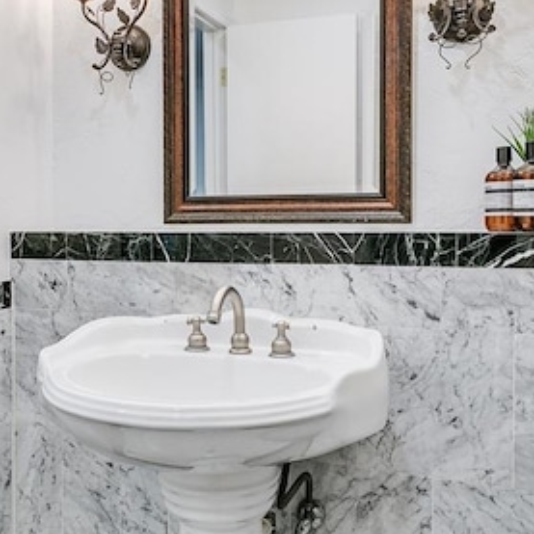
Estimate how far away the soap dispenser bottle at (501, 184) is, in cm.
127.3
